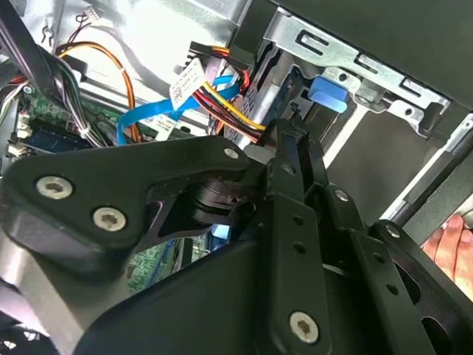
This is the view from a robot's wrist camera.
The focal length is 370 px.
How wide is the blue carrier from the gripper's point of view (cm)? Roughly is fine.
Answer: 1
